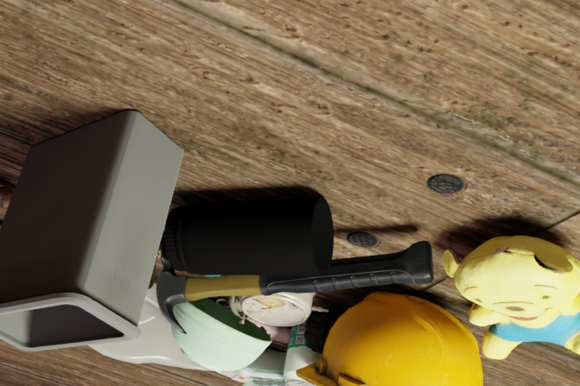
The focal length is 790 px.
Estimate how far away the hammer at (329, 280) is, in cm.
92.8
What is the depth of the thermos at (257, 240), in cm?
91.1
